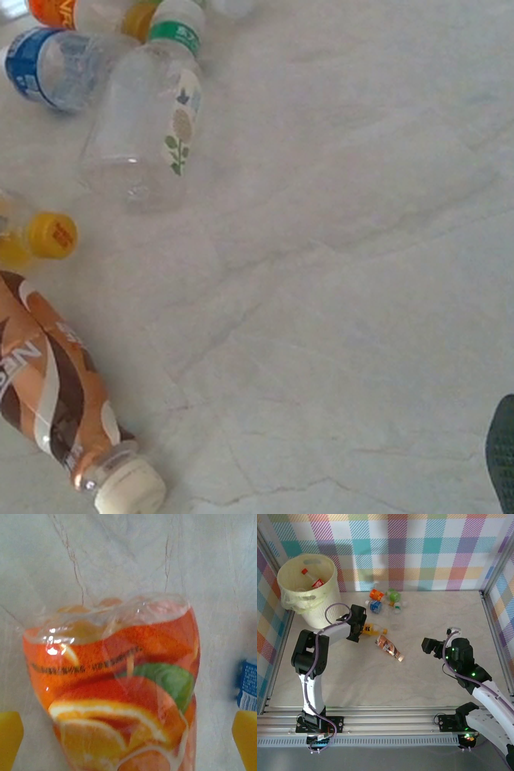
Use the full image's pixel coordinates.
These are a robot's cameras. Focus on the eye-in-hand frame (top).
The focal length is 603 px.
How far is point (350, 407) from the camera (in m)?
0.279
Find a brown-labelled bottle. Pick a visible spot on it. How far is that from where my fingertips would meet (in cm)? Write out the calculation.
Where the fingertips would meet: pixel (190, 431), depth: about 9.3 cm
Brown-labelled bottle: pixel (43, 393), depth: about 30.6 cm
Ahead = object depth - fingertip depth = 30.6 - 9.3 = 21.3 cm
Right of the fingertips: about -7.2 cm
Down from the fingertips: about 6.2 cm
Total distance = sqrt(ahead^2 + right^2 + down^2) = sqrt(21.3^2 + (-7.2)^2 + 6.2^2) = 23.3 cm
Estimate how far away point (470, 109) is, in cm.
33.4
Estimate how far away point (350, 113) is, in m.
0.372
